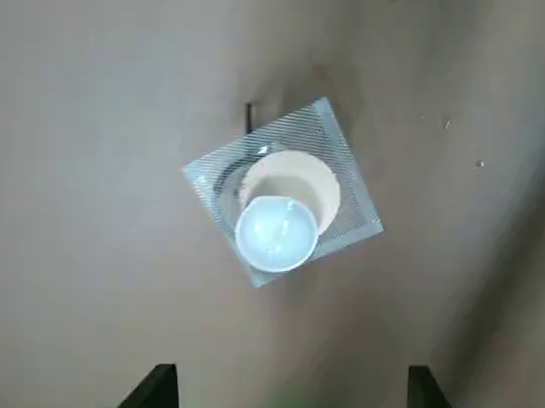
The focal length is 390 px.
Does the white crucible seen at (278,234) lie left or right of the jaws? Return JSON.
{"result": "left"}
What's the along-axis gap between the gripper tips and the white crucible seen at (278,234)? Report lengths in m. No need to be exact. Return JSON.
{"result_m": 0.17}
